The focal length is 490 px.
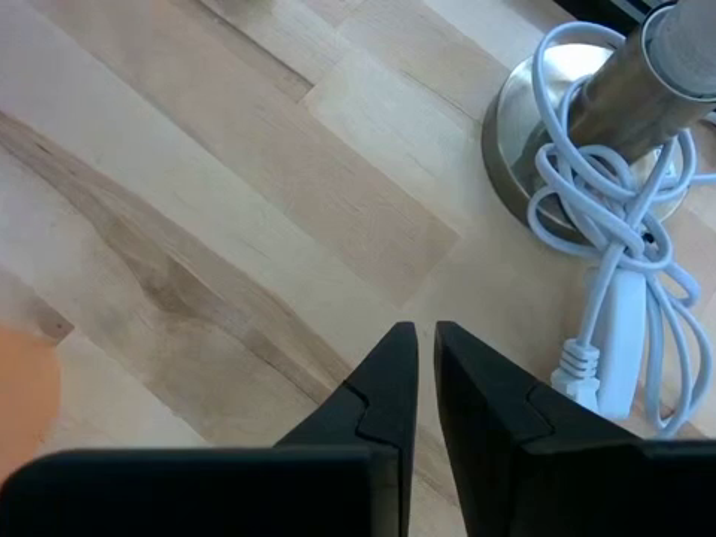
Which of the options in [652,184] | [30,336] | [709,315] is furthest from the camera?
[709,315]

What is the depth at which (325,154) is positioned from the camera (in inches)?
8.70

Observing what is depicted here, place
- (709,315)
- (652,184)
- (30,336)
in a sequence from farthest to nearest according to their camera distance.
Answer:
(709,315)
(30,336)
(652,184)

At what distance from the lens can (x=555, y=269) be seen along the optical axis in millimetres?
216

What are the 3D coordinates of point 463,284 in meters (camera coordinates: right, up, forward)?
(0.046, -0.007, 0.211)

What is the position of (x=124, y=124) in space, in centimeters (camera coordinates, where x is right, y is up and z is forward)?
(-10.1, 6.2, 21.7)

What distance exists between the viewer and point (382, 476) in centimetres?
4.4

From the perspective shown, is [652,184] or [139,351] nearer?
[652,184]

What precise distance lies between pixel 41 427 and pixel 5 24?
175 millimetres

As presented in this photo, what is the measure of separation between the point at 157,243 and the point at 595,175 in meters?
0.174

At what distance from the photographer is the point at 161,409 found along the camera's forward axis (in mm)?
191

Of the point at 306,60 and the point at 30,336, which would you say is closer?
the point at 30,336

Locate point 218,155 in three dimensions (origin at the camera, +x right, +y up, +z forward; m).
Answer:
(-0.060, 0.049, 0.217)

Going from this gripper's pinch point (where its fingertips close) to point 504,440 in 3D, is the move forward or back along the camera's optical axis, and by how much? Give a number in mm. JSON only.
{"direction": "back", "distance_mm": 48}

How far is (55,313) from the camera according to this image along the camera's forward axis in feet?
0.643

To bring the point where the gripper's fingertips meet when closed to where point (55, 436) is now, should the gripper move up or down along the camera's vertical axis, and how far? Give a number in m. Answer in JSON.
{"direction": "down", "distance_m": 0.044}

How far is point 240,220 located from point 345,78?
0.277ft

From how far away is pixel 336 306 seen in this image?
0.673 feet

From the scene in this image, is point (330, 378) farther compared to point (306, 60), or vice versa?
point (306, 60)

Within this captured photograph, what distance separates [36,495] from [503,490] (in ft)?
0.168

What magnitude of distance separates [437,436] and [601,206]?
4.26 inches

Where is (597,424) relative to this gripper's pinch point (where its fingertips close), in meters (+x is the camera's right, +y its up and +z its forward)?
(0.013, -0.002, -0.048)

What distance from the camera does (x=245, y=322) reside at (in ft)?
0.659

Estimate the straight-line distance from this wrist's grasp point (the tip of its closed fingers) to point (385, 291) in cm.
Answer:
10.0

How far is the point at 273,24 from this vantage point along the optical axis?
23.4cm

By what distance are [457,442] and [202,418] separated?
133 millimetres

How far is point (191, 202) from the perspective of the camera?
21.1 cm
